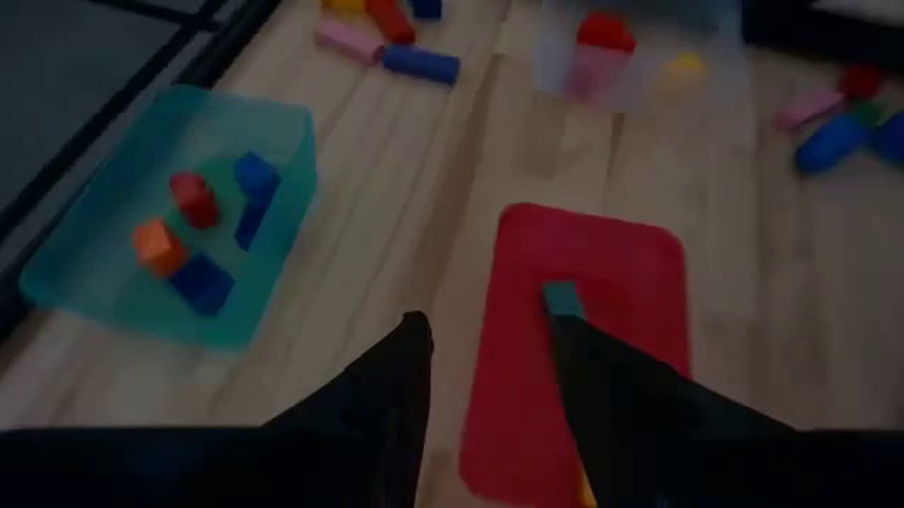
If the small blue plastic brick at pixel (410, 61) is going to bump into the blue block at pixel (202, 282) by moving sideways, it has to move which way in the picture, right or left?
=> Left
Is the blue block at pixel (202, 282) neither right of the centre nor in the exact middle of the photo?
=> Yes
